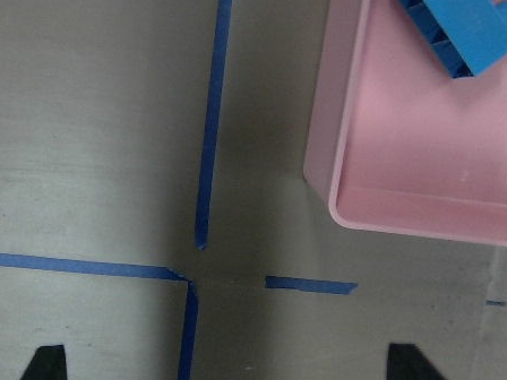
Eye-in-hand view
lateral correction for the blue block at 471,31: right
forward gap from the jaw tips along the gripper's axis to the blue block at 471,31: 0.212 m
